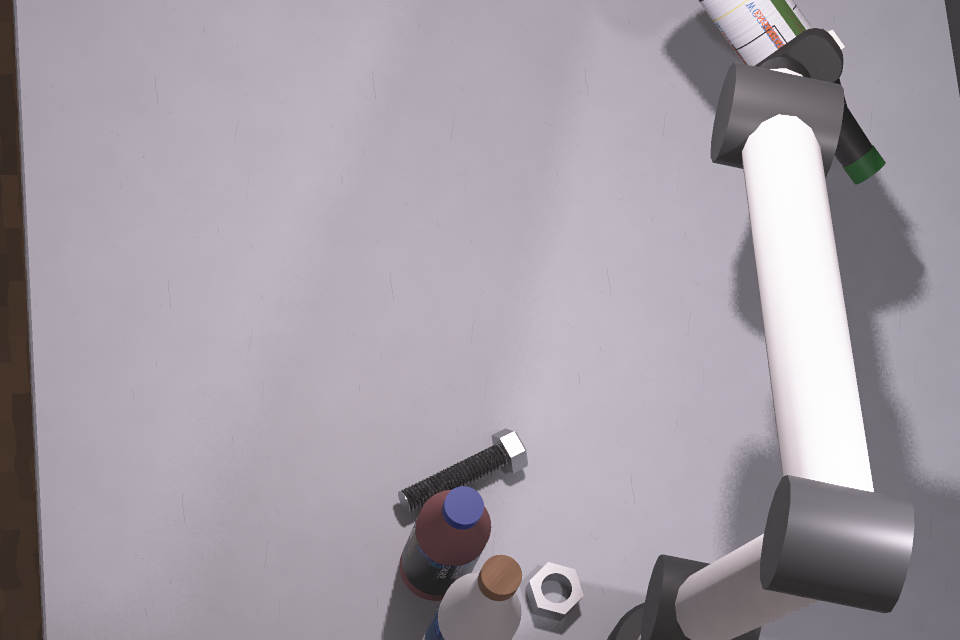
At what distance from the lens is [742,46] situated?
2574 mm

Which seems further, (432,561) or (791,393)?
(432,561)

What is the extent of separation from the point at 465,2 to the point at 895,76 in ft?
1.236

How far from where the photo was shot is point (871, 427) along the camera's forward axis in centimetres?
270.4

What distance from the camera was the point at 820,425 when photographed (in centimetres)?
206.2

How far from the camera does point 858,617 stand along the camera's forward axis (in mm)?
2642

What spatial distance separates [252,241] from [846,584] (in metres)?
0.826

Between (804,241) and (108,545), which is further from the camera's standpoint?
(108,545)

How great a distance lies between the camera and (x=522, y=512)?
2630mm

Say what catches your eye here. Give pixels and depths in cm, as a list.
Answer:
- nut [561,577]: 260.1 cm

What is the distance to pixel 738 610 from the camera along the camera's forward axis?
2229 mm

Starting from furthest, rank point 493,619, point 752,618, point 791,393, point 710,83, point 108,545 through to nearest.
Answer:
1. point 710,83
2. point 108,545
3. point 493,619
4. point 752,618
5. point 791,393

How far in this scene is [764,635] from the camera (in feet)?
8.609

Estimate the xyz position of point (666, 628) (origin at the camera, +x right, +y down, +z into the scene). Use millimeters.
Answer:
(137, 227, 2419)

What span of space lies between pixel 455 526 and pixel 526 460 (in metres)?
0.179

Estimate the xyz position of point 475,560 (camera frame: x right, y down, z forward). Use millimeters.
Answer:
(-3, 185, 2518)

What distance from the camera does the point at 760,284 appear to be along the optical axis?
2189 mm

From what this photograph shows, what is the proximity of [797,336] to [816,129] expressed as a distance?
0.218m
